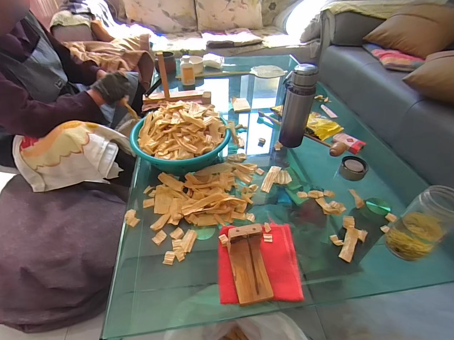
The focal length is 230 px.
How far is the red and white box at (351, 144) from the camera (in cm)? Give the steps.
Opposite edges: (333, 136), (361, 149)
Actual size ~ 9.7 cm
Size in pixels = sqrt((361 - 333)**2 + (149 - 136)**2) = 31 px
Depth = focal length * actual size / size in pixels = 230 * 9.7 / 31 = 72.0 cm
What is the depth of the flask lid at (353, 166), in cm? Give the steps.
Opposite edges: (338, 169), (368, 169)
Actual size ~ 7.9 cm
Size in pixels = 368 - 338 = 30 px
Depth = focal length * actual size / size in pixels = 230 * 7.9 / 30 = 60.6 cm
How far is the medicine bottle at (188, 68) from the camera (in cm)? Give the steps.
Opposite edges: (185, 55), (188, 86)
Actual size ~ 13.4 cm
Size in pixels = sqrt((188 - 185)**2 + (86 - 55)**2) = 31 px
Depth = focal length * actual size / size in pixels = 230 * 13.4 / 31 = 99.4 cm
